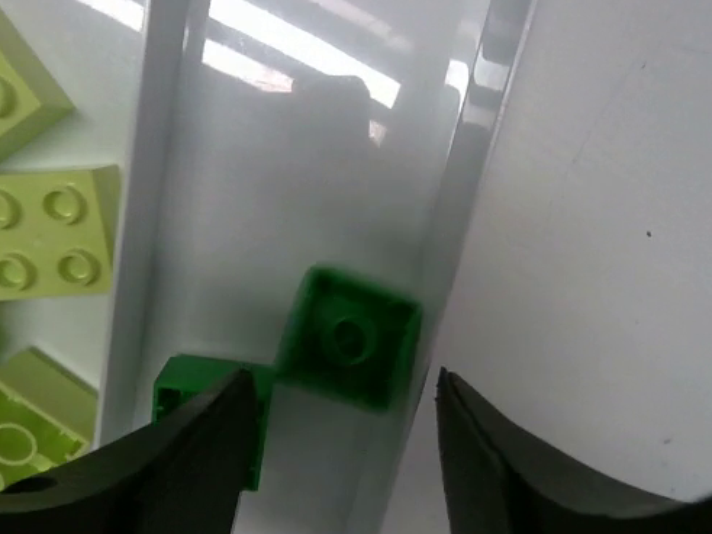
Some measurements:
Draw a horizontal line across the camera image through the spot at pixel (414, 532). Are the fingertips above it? Yes.
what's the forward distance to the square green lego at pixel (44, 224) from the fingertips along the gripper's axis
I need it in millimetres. About 25 millimetres.
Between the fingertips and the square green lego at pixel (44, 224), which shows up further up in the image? The square green lego at pixel (44, 224).
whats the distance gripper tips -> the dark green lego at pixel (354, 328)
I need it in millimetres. About 16 millimetres.
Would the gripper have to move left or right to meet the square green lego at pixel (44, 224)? Left.
